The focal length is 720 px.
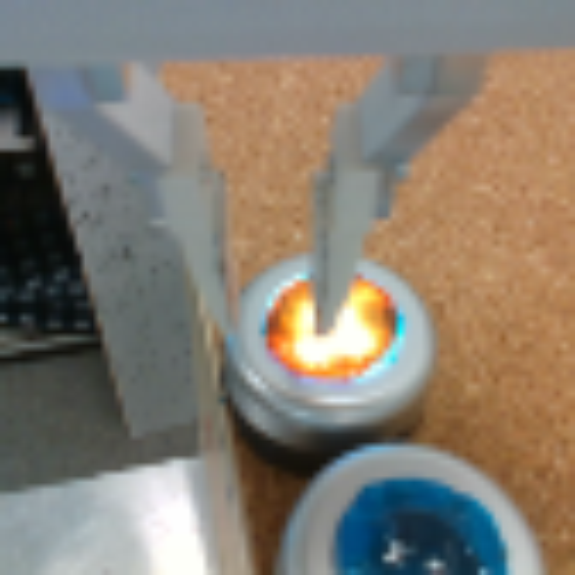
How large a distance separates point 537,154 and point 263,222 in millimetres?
136

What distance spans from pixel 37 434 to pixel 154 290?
0.585 meters

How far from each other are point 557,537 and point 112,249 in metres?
1.116

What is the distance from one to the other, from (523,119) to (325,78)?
0.333 ft

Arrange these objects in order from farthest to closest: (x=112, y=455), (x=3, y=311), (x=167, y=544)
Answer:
(x=3, y=311), (x=112, y=455), (x=167, y=544)

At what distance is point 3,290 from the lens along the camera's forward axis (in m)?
1.833

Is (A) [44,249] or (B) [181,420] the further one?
(A) [44,249]

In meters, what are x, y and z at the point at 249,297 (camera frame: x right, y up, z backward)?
(-0.014, -0.003, -0.231)

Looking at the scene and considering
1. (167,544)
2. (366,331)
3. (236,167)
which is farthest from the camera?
(167,544)

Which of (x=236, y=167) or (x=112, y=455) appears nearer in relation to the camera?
(x=236, y=167)

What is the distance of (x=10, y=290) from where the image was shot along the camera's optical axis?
6.039ft

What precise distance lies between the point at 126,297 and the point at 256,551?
117.5 centimetres

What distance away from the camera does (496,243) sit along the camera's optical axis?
302mm

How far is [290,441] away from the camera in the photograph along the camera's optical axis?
21.6 cm

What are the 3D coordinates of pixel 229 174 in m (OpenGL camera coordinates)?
(-0.029, 0.052, -0.324)

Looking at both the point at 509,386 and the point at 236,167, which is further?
the point at 236,167

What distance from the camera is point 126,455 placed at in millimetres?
1670

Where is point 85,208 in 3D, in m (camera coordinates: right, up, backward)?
(-0.340, 0.131, -1.177)

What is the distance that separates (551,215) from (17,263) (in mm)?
1806

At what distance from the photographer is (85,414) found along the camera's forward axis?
5.700 feet

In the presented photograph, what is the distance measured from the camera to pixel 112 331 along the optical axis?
1.403m

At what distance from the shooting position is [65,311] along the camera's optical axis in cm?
181.9

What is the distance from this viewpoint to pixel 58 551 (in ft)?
2.131
